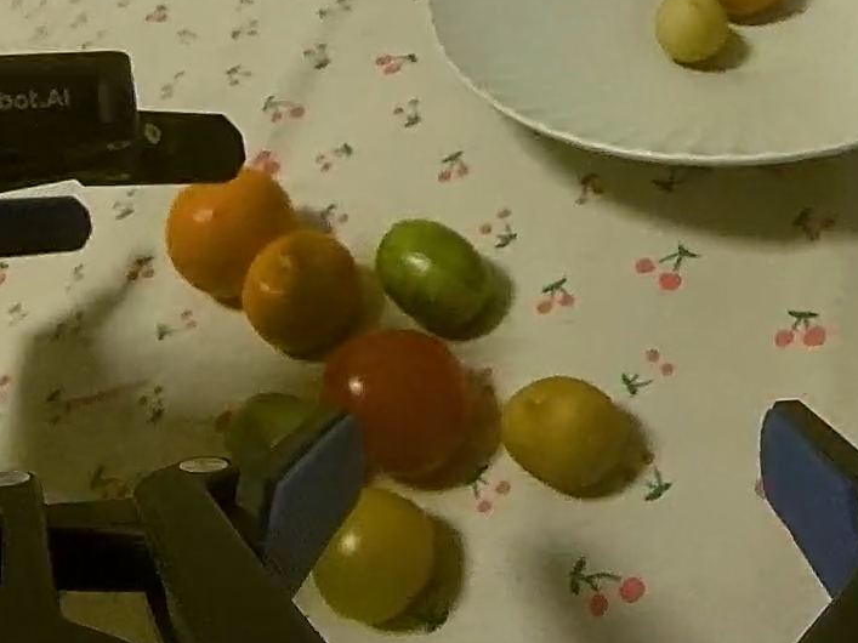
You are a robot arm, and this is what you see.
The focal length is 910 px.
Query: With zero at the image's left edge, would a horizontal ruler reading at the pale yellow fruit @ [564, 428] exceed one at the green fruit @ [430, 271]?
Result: Yes
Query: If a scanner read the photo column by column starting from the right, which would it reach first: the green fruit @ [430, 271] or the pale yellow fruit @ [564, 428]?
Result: The pale yellow fruit
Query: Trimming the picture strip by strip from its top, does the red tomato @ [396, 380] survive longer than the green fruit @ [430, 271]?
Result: Yes
